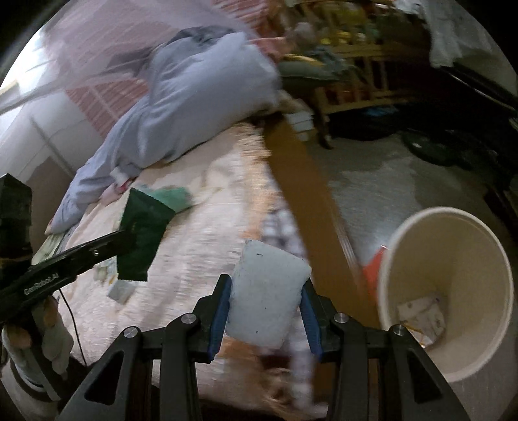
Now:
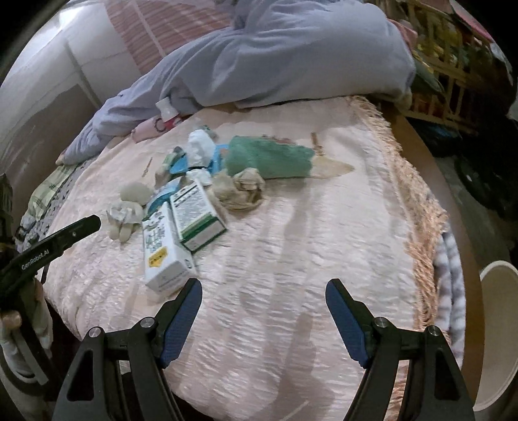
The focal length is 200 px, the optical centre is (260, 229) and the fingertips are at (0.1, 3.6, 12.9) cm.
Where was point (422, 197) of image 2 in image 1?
[257, 189]
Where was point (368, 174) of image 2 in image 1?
[230, 188]
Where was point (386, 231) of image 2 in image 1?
[229, 226]
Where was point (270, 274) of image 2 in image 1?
[166, 275]
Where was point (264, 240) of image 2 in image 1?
[165, 254]
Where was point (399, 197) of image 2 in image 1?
[246, 196]
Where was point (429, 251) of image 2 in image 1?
[257, 229]
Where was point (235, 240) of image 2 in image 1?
[155, 259]
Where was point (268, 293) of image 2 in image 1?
[164, 285]
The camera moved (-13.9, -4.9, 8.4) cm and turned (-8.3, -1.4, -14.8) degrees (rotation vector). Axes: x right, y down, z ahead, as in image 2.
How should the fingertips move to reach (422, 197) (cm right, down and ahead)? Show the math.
Match in image 1: (257, 189)
Lens distortion: too large to triangulate
Estimated depth ~ 14.6 cm
Right of the camera ~ 15.9 cm
Down from the camera ~ -3.2 cm
From the fingertips = (right, down, depth) - fingertips = (15.9, -3.2, 14.6) - (0.1, 3.6, 12.9) = (15.8, -6.8, 1.7) cm
Would the fingertips close on that exact spot? no
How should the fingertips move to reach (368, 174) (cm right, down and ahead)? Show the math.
Match in image 1: (230, 188)
Lens distortion: too large to triangulate
Estimated depth ~ 19.7 cm
Right of the camera ~ 12.2 cm
Down from the camera ~ -6.2 cm
From the fingertips = (right, down, depth) - fingertips = (12.2, -6.2, 19.7) - (0.1, 3.6, 12.9) = (12.1, -9.8, 6.8) cm
Would the fingertips close on that exact spot? no
